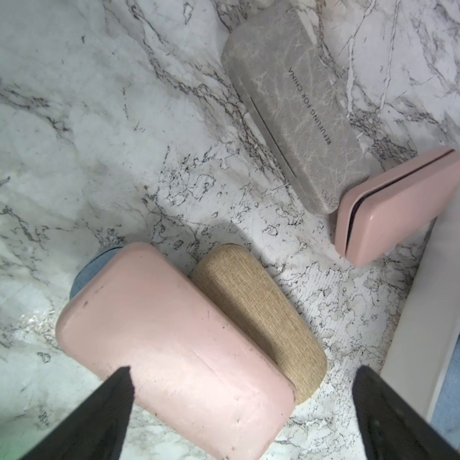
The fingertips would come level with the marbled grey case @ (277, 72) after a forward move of 17.4cm.
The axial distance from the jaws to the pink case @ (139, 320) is 4.8cm.
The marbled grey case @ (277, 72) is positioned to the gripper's right.
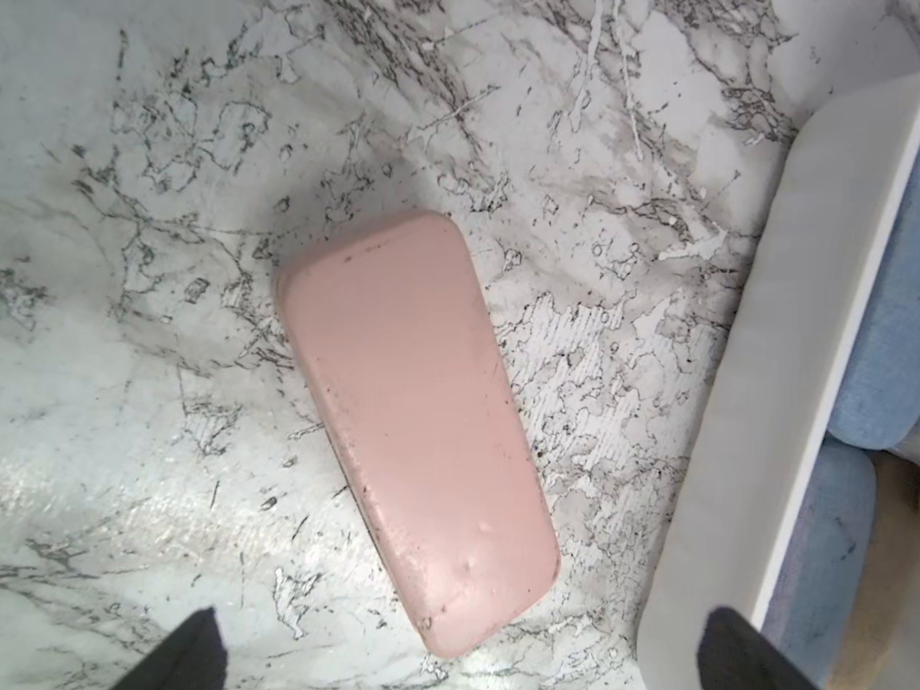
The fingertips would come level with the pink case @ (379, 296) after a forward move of 10.2cm.
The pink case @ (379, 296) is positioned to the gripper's left.
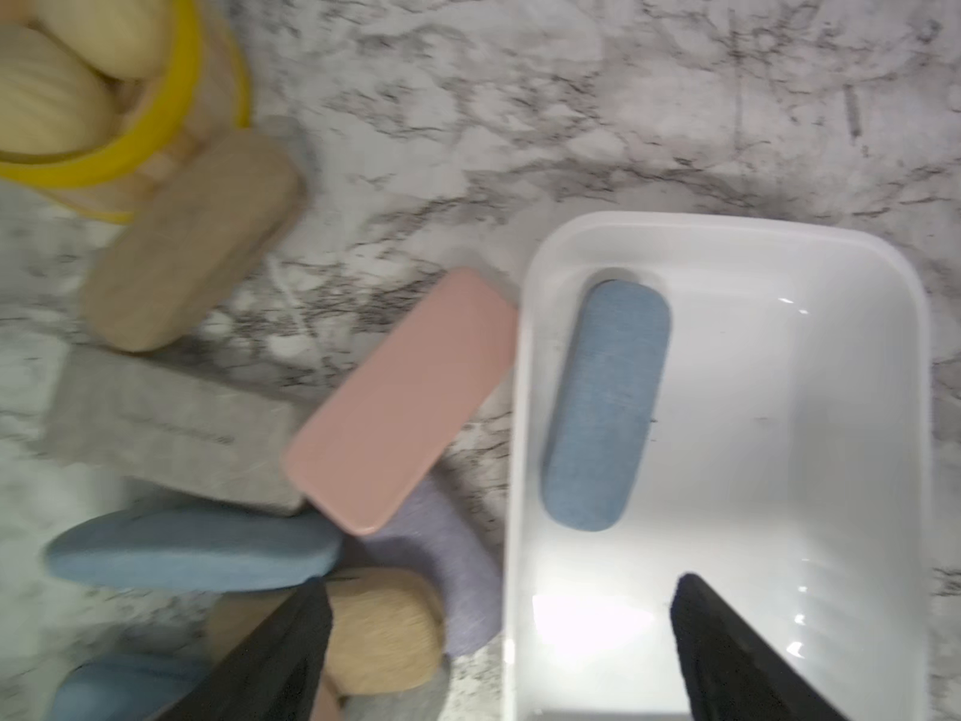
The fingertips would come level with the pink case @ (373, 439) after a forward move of 11.8cm.
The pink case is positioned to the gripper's left.
